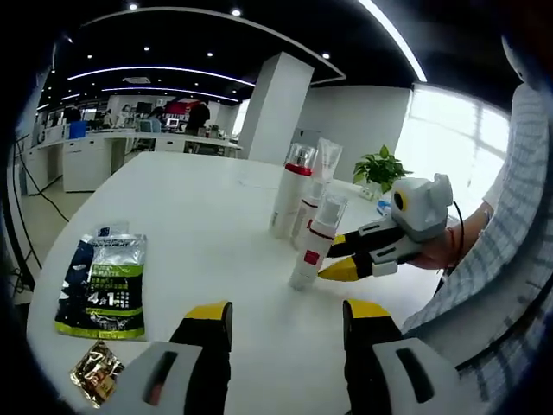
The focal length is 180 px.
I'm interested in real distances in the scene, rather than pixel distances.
- What's the as-the-crow-flies distance from pixel (242, 167) to pixel (427, 226)?
- approx. 81.8 cm
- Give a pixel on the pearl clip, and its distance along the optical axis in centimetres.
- not in the image
- Of the two, pixel (301, 373) and pixel (425, 284), which one is farther back?
- pixel (425, 284)
- Locate a potted plant and estimate the distance from the camera (centimetres).
- (380, 170), 99.0 cm
